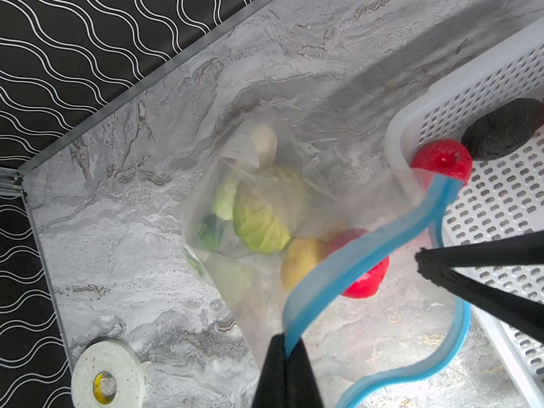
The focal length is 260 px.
Tell me: point (390, 76) or point (195, 75), which is nearer the camera?
Answer:
Point (390, 76).
Tell me: point (531, 37) or point (540, 174), which is nearer the camera?
Answer:
Point (531, 37).
how far is it point (390, 76) to point (531, 37)
Answer:
Around 5.9 inches.
Depth reading at point (109, 309)?
Answer:
Around 17.0 inches.
Estimate the distance from the camera to point (188, 54).
Answer:
Around 17.9 inches.
depth from camera for point (95, 106)
Answer:
Around 19.5 inches.
From point (195, 75), how far is point (188, 54)?
Answer:
Around 2.2 inches.
Measure point (95, 106) to point (540, 174), straight line.
Answer:
Around 26.5 inches.
